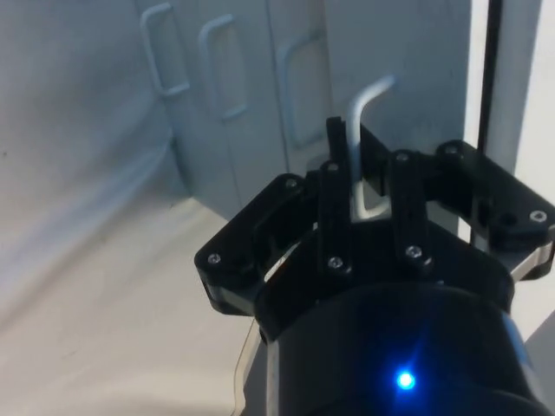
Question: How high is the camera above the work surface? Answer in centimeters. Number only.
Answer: 43.1

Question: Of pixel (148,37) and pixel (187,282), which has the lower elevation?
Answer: pixel (187,282)

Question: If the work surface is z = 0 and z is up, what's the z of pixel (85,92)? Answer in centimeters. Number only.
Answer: 0.0

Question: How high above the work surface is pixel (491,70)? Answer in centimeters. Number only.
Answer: 32.5

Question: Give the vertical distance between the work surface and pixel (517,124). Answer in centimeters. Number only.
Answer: 33.8

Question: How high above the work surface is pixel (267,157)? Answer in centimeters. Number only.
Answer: 14.8

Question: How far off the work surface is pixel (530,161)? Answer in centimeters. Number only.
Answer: 34.1

